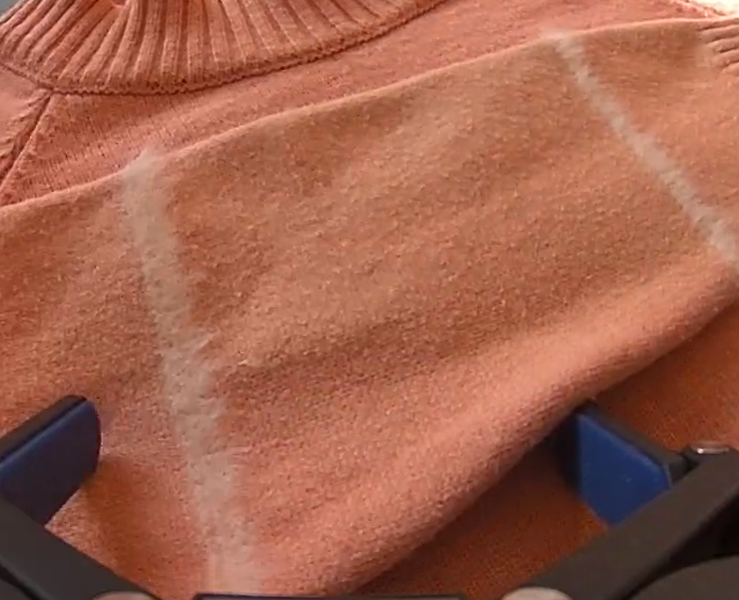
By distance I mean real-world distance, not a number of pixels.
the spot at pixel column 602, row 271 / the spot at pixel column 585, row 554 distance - 4.2 inches.
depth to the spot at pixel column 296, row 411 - 5.9 inches.
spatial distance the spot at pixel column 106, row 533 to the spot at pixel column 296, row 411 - 1.9 inches.
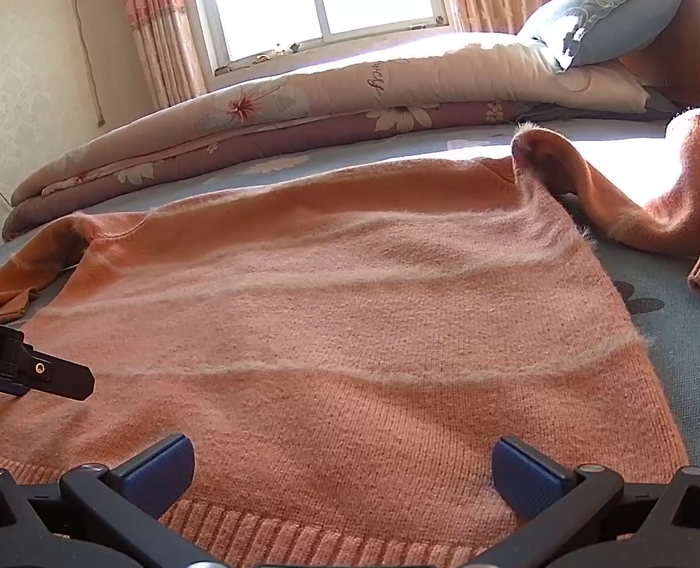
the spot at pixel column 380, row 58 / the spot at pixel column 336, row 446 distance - 39.0 inches.
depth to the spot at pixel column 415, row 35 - 90.4 inches.
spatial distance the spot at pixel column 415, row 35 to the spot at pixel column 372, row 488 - 103.2 inches.
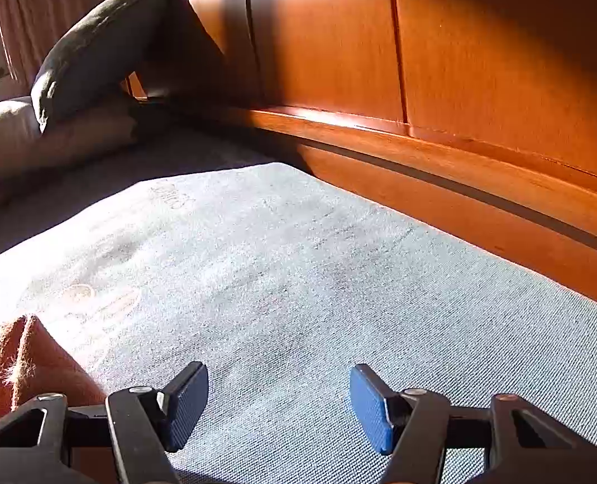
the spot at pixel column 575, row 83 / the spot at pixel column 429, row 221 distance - 6.7 inches.
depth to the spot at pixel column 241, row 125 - 22.1 inches.
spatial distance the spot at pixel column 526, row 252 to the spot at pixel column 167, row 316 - 9.9 inches.
